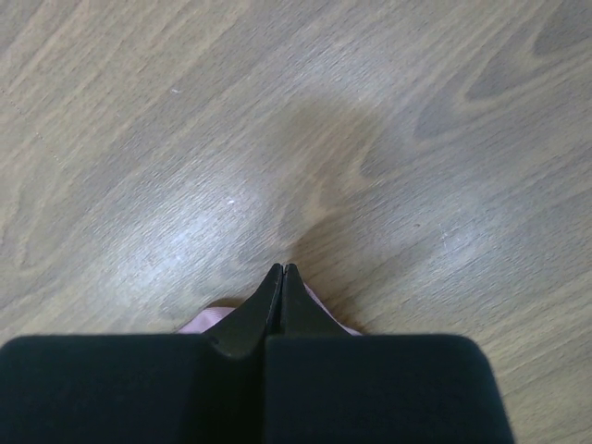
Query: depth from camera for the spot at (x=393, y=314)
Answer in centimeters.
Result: I'd say 16.5 centimeters.
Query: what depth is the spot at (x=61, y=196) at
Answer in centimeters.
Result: Roughly 16.8 centimeters from the viewpoint.
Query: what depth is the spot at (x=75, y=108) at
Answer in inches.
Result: I'd estimate 6.2 inches.
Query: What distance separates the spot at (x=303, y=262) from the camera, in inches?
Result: Close to 6.4 inches.
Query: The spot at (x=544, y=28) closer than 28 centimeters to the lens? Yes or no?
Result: Yes
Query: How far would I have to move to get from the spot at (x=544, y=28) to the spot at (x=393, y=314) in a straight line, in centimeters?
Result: I get 12.7 centimeters.
